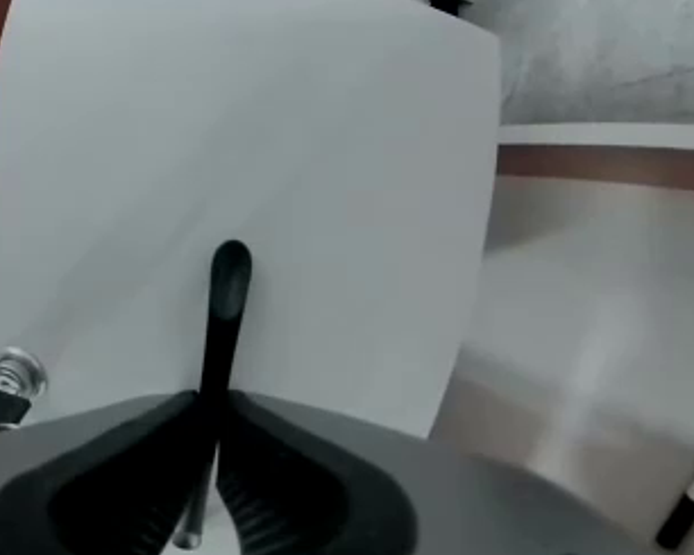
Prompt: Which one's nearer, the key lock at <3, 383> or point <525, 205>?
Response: the key lock at <3, 383>

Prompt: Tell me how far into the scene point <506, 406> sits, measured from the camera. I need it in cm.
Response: 34.1 centimeters

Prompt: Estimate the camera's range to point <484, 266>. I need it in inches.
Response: 11.3 inches

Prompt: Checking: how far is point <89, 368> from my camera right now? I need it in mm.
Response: 95 millimeters

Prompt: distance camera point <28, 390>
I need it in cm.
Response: 8.4 centimeters

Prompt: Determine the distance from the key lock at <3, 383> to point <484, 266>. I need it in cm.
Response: 30.9 centimeters

